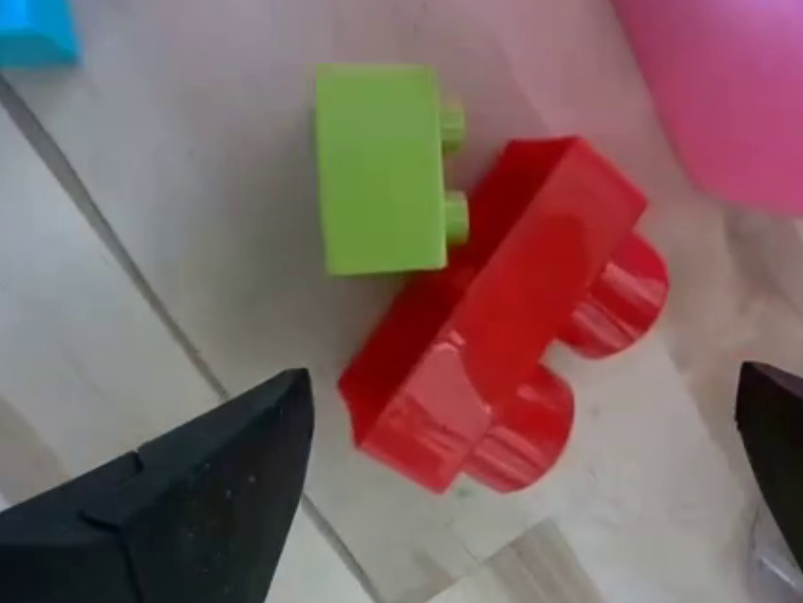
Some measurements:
Ignore everything else; how wide is the small green block at (382, 166) in centimeters? Tell me briefly.
The small green block at (382, 166): about 2.0 centimetres.
Please tell me how long the small green block at (382, 166) is. In centimeters, please. Answer in a sentence.
That's around 3.2 centimetres.
The red block at (494, 369) is how far from the camera in centimeters? Answer in a sentence.
That's 10.5 centimetres.
